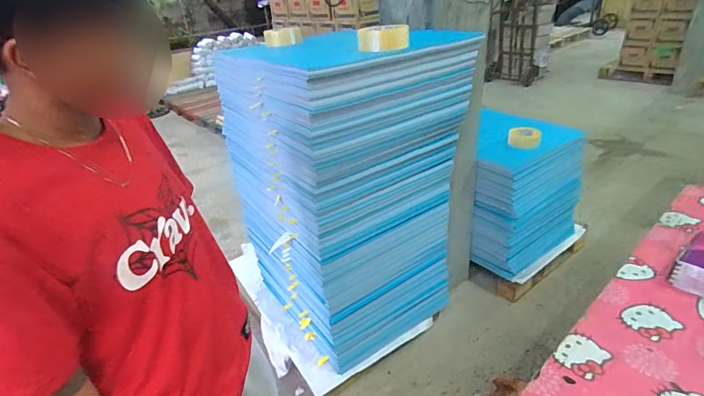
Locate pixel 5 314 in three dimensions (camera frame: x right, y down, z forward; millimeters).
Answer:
(-438, 148, 495)

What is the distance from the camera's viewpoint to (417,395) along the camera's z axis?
1502 millimetres

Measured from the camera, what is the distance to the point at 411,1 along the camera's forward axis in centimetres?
131.9

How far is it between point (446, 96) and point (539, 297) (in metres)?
1.194

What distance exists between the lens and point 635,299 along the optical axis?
27.49 inches

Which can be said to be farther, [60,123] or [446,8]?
[446,8]

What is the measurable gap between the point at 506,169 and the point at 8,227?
1.634 metres

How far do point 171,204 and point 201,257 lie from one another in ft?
0.400

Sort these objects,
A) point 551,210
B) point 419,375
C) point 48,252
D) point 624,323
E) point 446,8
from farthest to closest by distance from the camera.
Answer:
1. point 551,210
2. point 419,375
3. point 446,8
4. point 624,323
5. point 48,252

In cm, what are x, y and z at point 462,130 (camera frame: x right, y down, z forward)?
(47.6, -29.0, 168.9)

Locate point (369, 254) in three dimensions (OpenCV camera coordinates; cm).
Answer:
(6.1, 19.9, 137.0)

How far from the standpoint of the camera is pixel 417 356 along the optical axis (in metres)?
1.652

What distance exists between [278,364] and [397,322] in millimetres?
522

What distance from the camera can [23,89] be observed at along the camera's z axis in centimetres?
48.6

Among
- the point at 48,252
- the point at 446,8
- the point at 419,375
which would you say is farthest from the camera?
the point at 419,375

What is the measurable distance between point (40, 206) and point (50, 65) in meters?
0.181

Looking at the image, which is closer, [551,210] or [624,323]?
[624,323]

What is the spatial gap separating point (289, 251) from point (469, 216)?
897 millimetres

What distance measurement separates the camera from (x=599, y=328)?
65.6 cm

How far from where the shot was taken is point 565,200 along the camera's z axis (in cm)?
188.9

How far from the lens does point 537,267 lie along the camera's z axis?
6.191ft

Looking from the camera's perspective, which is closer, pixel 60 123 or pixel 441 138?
pixel 60 123

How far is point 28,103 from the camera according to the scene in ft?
1.632
